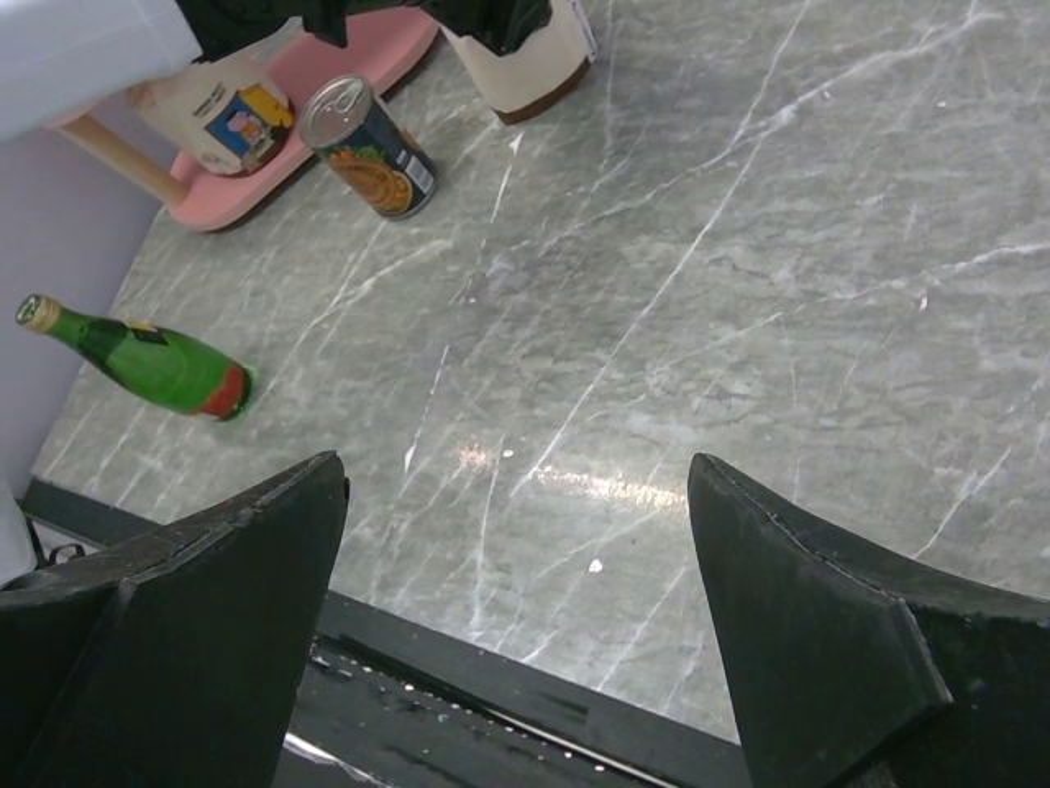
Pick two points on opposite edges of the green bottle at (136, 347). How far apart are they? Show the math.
Actual size: about 5.5 cm
Edge pixels: (122, 387), (144, 325)
Size in pixels = sqrt((144 - 122)^2 + (387 - 325)^2) = 66 px
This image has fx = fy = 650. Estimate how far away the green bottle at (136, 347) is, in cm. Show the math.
Distance = focal length * actual size / size in pixels = 650 * 5.5 / 66 = 54.2 cm
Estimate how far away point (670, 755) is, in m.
0.368
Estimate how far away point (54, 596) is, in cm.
6.5
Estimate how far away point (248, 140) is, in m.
0.659
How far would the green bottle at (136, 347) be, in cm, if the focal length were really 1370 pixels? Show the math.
Distance = focal length * actual size / size in pixels = 1370 * 5.5 / 66 = 114.2 cm
